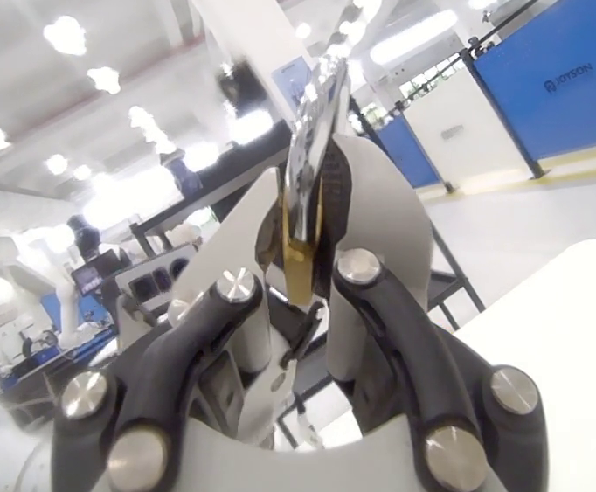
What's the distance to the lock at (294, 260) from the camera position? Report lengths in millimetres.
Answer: 125 millimetres
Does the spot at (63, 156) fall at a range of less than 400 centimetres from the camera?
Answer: no
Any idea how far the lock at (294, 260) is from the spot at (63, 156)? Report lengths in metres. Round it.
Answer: 6.99 metres
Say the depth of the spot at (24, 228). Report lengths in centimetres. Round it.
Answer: 598 centimetres
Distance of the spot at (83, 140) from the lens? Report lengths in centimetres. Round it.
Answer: 595 centimetres
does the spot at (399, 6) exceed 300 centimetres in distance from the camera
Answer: yes
